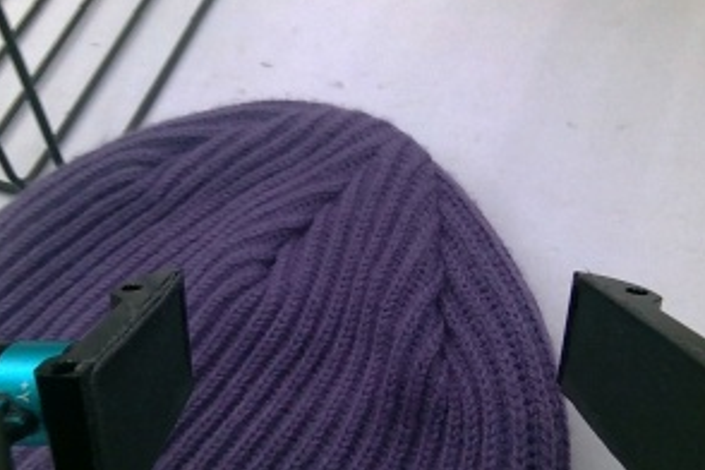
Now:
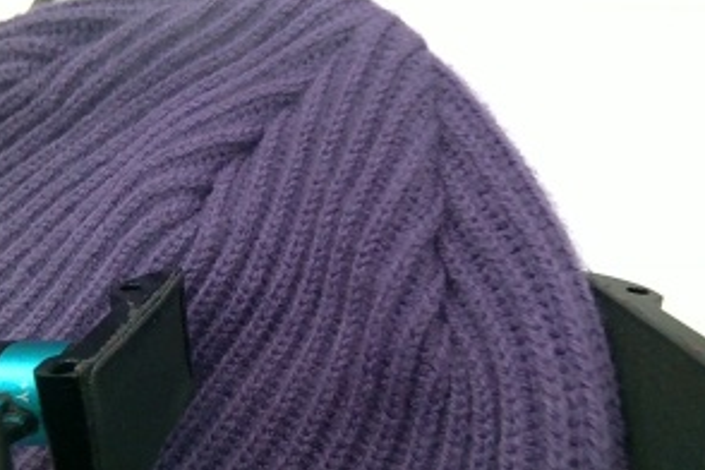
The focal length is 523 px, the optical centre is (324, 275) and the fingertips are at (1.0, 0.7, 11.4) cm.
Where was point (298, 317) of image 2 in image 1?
[338, 355]
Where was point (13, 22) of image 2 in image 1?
[131, 139]
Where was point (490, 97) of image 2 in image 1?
[480, 198]
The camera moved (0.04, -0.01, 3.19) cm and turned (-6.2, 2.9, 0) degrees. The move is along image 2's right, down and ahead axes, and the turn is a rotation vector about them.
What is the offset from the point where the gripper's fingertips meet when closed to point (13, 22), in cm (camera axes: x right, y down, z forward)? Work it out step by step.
Match in image 1: (131, 139)
Lens distortion: small
With the camera's turn undone = (131, 139) rotated by (6.2, -2.9, 0) degrees = (93, 73)
Shift in x = 93 - 13 = 80 px
Pixels from centre = 93 - 324 = -231 px
Depth = (focal length · move right - pixels from centre · move ahead) / shift = (523 · 0.04 - (-231) · 3.19) / 80 = (20.92 - (-736.89)) / 80 = 757.81 / 80 = 9.5 cm
Right of the camera = (x - centre x) · depth / focal length = (13 - 324) · 9.5 / 523 = -5.6 cm
Down from the camera = (y - centre y) · depth / focal length = (22 - 275) · 9.5 / 523 = -4.6 cm
From the fingertips = (right, down, depth) - fingertips = (-5.6, -4.6, 9.5) - (1.0, 0.7, 11.4) = (-6.6, -5.3, -1.9) cm
Would the fingertips close on that exact spot? no
